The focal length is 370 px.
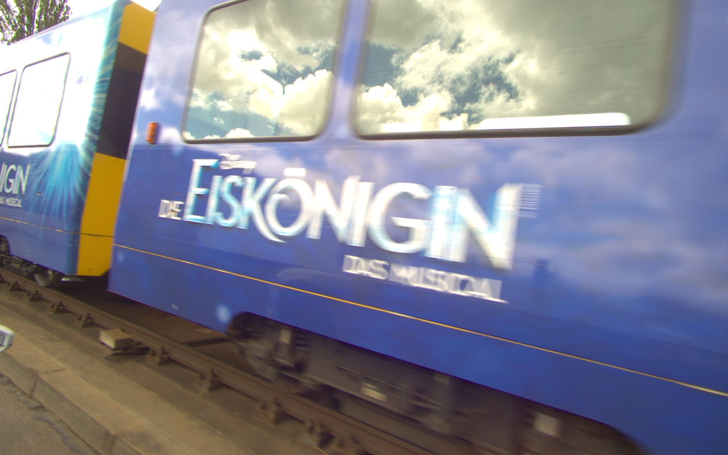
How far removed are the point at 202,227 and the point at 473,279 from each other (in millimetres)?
2030

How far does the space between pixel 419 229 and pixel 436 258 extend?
179 mm

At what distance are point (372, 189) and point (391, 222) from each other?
0.24m

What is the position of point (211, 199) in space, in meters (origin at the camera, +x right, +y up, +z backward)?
(-1.15, 0.27, -2.79)

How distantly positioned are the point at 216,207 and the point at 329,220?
3.42 ft

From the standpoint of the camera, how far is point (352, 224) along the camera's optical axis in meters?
2.17

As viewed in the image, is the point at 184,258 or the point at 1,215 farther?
the point at 1,215

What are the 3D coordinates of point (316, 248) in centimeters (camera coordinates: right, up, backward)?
(-29, -6, -223)

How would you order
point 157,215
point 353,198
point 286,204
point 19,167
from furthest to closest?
point 19,167, point 157,215, point 286,204, point 353,198

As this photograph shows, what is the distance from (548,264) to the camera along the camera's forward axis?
5.19ft

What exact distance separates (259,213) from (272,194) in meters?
0.15

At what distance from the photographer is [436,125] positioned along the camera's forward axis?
1928 mm

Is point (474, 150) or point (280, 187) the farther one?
point (280, 187)

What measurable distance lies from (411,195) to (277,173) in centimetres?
97

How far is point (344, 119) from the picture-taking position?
248 centimetres

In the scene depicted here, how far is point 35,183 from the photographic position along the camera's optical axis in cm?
446

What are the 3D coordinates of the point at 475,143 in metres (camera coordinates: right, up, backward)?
(0.54, 0.45, -1.86)

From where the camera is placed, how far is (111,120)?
171 inches

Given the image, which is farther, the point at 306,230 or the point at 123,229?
the point at 123,229

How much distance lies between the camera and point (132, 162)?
342 cm

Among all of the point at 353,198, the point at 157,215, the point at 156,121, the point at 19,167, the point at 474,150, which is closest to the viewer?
the point at 474,150

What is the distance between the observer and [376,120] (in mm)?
2106

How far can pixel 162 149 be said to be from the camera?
319 centimetres
